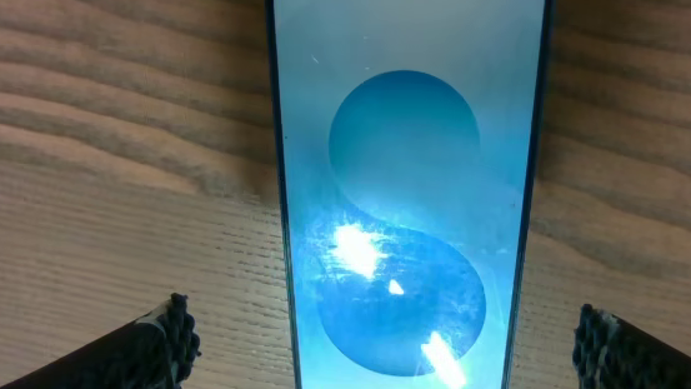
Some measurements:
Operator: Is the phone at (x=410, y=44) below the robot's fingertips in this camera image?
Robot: No.
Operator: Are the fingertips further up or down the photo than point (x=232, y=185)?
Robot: The fingertips are further down in the photo.
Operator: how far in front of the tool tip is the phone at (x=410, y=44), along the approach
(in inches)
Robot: About 1.7 in, forward only.
